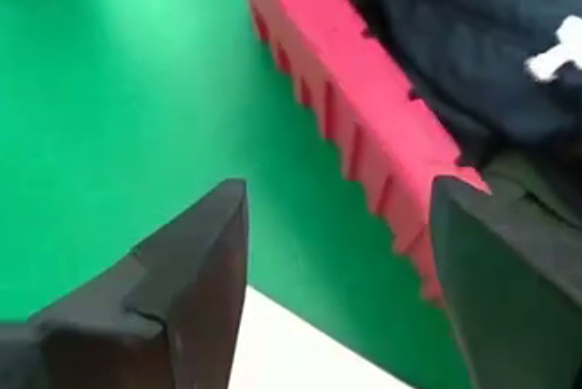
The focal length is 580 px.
In the approach direction, what's the distance between the fingertips and the navy garment @ 549,29 in m? Format: JSON
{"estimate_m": 0.215}

Tell me if the navy garment @ 549,29 is further right than the fingers. Format: JSON
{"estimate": true}

